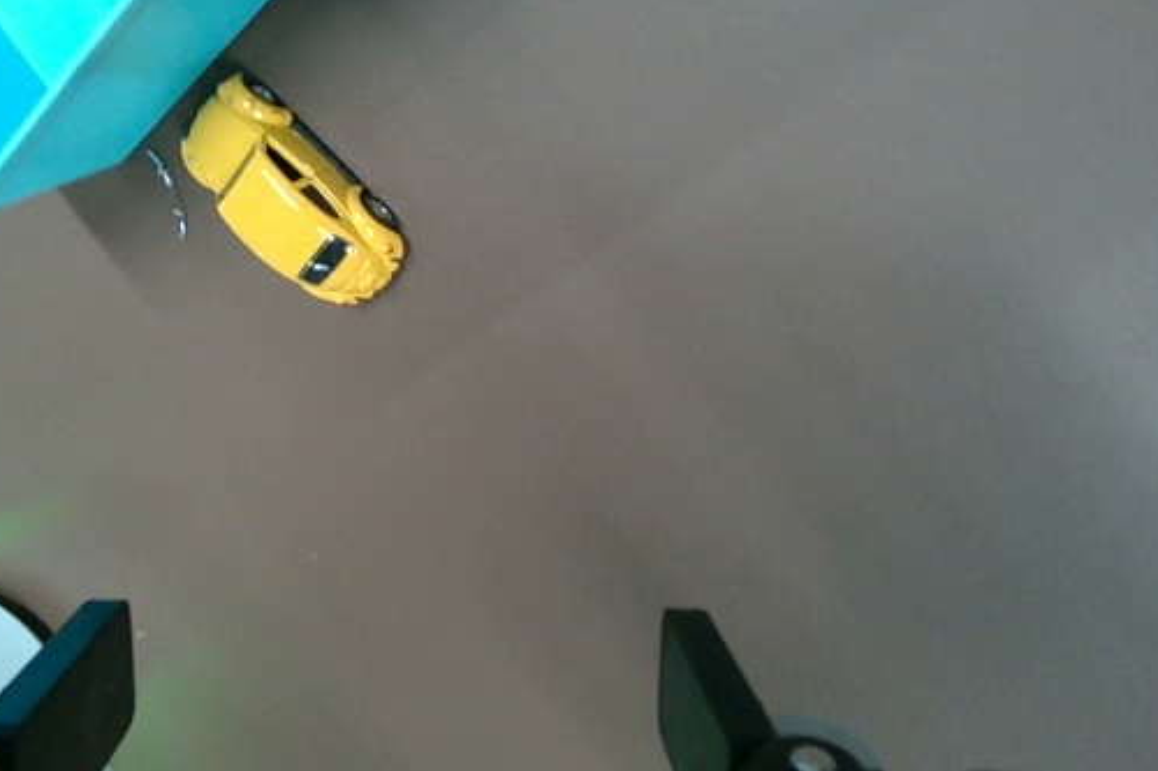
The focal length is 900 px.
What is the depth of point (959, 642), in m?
0.349
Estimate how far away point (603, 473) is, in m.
0.379
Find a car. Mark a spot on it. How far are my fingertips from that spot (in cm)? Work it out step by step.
Where the fingertips would meet: pixel (397, 657), depth ≈ 16.4 cm
Car: pixel (286, 191), depth ≈ 35.4 cm
Forward = object depth - fingertip depth = 35.4 - 16.4 = 19.0 cm
Right of the fingertips ≈ -5.6 cm
Down from the fingertips ≈ -11.2 cm
Total distance = sqrt(forward^2 + right^2 + down^2) = sqrt(19.0^2 + (-5.6)^2 + (-11.2)^2) = 22.8 cm
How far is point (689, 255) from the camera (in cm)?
33.9
